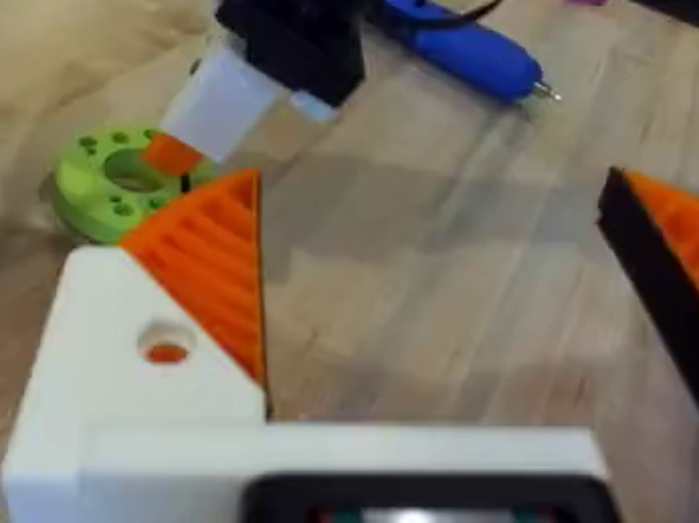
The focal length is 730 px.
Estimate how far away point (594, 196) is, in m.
0.52
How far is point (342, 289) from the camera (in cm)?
39.3
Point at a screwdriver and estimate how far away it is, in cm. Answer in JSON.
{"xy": [471, 49], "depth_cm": 58.8}
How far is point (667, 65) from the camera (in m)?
0.74
